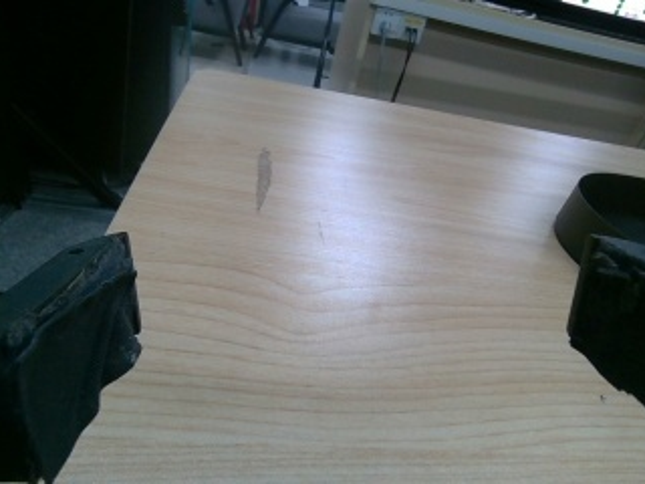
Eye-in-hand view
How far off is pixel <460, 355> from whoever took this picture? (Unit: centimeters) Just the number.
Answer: 19
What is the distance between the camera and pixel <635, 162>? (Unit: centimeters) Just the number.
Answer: 56
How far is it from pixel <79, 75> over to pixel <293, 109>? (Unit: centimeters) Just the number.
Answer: 90
